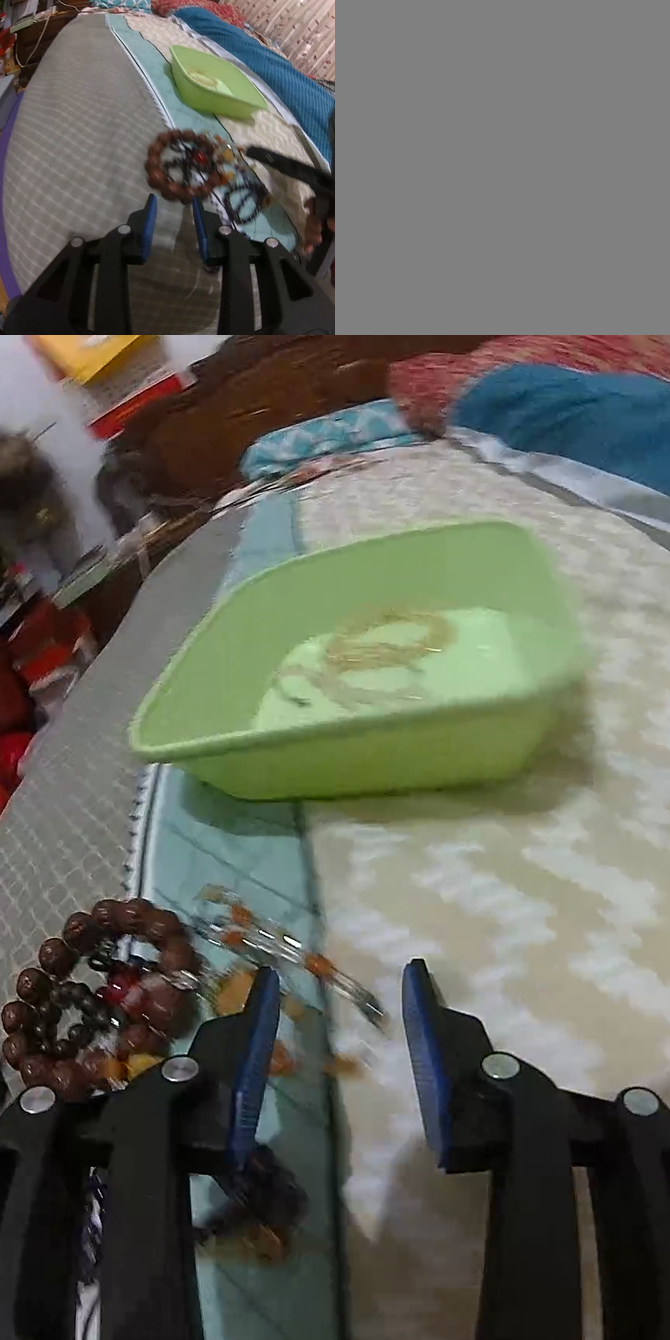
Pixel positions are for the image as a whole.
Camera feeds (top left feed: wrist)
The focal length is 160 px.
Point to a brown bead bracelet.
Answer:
(180, 164)

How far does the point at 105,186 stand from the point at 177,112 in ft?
0.43

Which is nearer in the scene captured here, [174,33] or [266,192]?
[266,192]

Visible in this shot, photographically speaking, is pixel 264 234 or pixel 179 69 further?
pixel 179 69

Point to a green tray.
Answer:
[212, 85]

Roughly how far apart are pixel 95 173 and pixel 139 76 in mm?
179

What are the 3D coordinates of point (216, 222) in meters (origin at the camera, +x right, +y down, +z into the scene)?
(0.028, 0.032, 0.085)

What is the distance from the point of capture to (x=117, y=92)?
0.625 ft

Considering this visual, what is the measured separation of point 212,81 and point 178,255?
0.32 m

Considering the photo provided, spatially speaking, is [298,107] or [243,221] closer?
[243,221]

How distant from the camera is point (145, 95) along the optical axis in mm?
203

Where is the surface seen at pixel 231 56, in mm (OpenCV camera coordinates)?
(229, -403, 443)

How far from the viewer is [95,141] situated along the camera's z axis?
14.6cm

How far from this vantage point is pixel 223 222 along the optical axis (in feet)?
0.46

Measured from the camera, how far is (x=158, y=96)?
20.7cm

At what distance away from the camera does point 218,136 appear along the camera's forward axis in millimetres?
206

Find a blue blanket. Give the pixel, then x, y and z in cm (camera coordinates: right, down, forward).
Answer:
(274, 67), at (34.9, -32.9, 35.6)

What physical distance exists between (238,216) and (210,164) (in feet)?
0.21

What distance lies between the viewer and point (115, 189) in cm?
13.0

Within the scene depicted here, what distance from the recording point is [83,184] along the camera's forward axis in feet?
0.40
